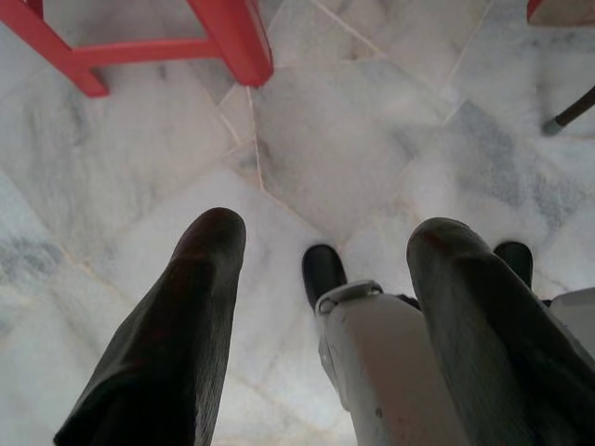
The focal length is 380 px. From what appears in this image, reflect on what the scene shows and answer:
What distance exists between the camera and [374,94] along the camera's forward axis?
2.154ft

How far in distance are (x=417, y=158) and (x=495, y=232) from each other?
186 millimetres

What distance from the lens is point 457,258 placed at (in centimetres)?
7.9

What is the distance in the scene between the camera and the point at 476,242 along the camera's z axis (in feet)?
0.283

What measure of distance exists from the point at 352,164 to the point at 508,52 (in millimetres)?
334

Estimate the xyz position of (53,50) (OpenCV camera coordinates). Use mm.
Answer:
(-337, -238, 520)

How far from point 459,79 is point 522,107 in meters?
0.118

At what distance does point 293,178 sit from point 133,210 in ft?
0.941

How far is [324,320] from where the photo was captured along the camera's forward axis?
34.3 centimetres

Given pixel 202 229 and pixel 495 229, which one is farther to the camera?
pixel 495 229

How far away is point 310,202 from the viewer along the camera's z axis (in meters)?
0.659

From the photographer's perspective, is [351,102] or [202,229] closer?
[202,229]

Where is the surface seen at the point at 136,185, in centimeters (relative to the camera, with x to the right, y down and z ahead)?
(-28.6, -6.7, 66.7)

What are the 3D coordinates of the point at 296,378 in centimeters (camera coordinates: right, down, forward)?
(-0.4, 27.0, 66.0)

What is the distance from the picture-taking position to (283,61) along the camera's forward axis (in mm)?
659

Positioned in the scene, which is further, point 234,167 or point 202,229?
point 234,167

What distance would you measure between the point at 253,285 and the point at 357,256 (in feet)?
0.615

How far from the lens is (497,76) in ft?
2.142

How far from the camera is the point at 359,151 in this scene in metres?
0.657

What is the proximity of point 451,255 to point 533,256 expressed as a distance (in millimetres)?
683

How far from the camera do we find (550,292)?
0.649m
